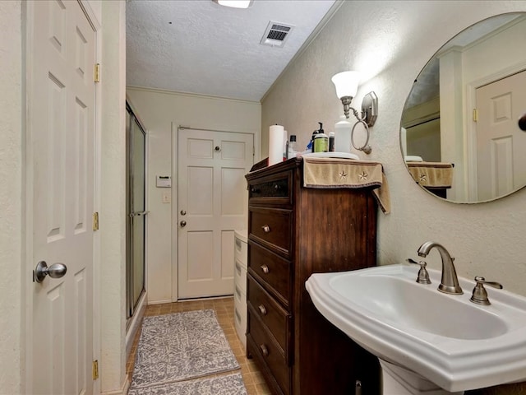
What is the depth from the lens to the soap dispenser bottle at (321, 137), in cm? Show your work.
Edges: (321, 122), (320, 152)
Physical span across the line of sight ≈ 16.3 cm
Span in the image = sqrt((321 - 320)^2 + (152 - 122)^2) = 30 px
Focal length ≈ 260 px
Distance = focal length * physical span / span in the image = 260 * 16.3 / 30 = 141.3 cm
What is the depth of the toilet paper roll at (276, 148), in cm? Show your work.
Edges: (276, 124), (275, 164)
Physical span across the line of sight ≈ 24.4 cm
Span in the image = sqrt((276 - 275)^2 + (164 - 124)^2) = 40 px
Distance = focal length * physical span / span in the image = 260 * 24.4 / 40 = 158.6 cm
